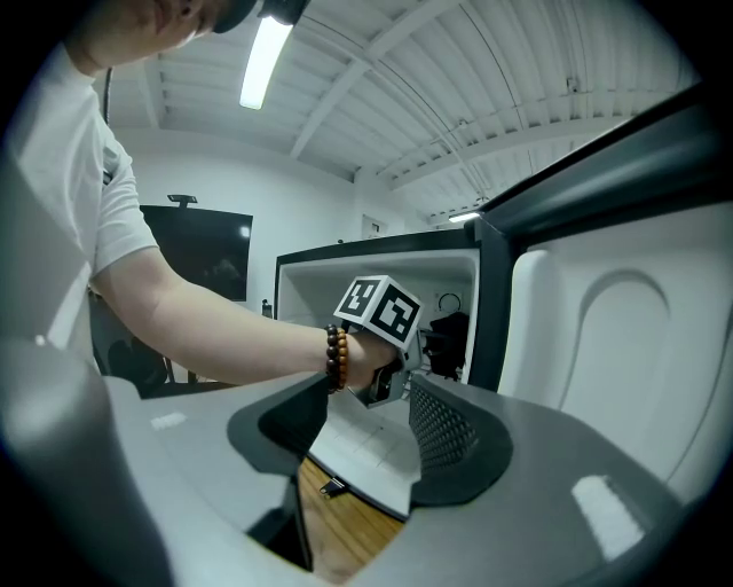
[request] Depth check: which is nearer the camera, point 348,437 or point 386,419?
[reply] Point 348,437.
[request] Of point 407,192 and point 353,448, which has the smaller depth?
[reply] Point 353,448.
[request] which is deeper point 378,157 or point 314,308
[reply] Point 378,157.
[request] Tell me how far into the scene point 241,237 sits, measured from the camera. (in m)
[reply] 1.185 m.
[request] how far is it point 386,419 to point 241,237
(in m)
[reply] 1.555 m.
